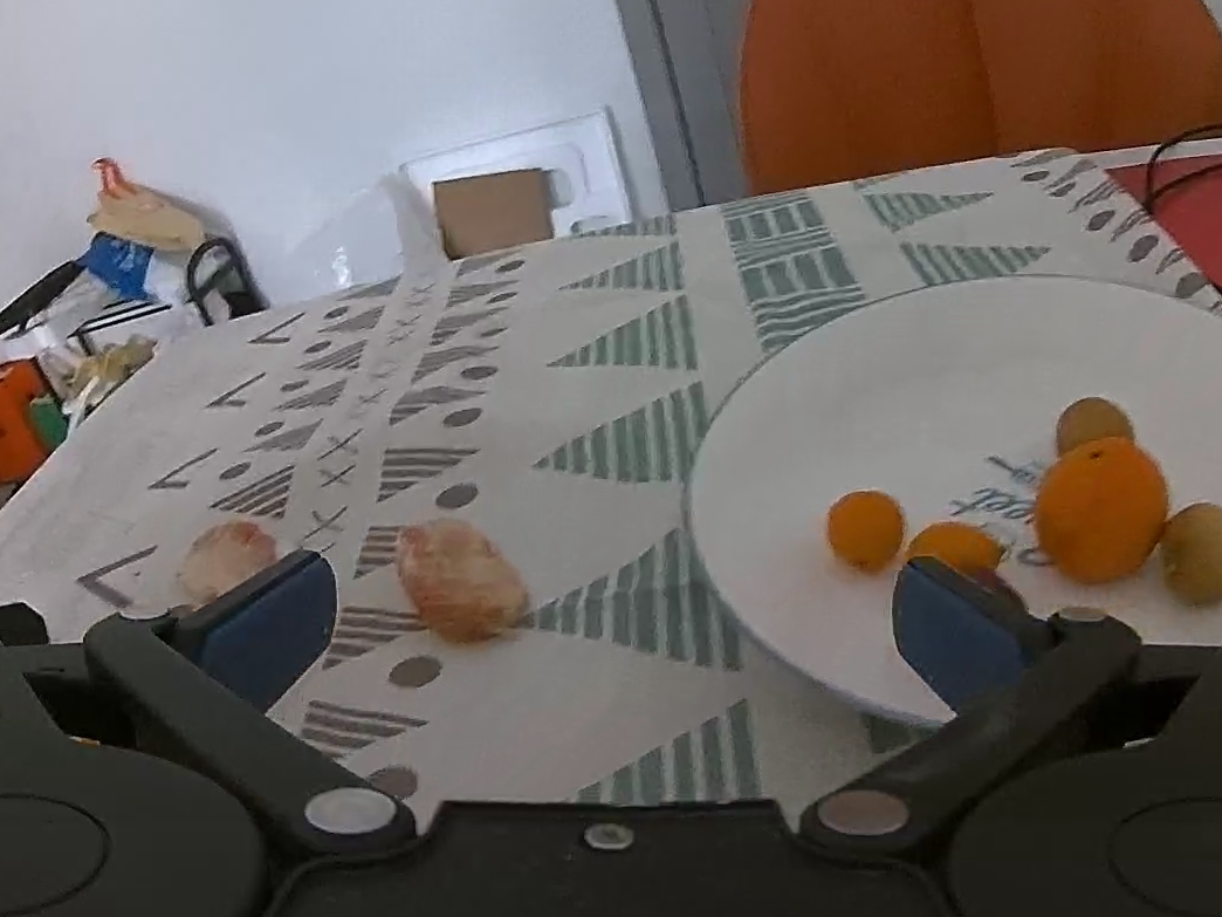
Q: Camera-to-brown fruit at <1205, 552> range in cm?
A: Roughly 19 cm from the viewpoint.
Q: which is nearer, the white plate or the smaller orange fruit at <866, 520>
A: Pretty sure it's the smaller orange fruit.
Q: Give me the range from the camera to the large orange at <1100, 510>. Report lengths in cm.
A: I'd say 21 cm.
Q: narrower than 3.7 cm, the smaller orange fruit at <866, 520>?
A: Yes.
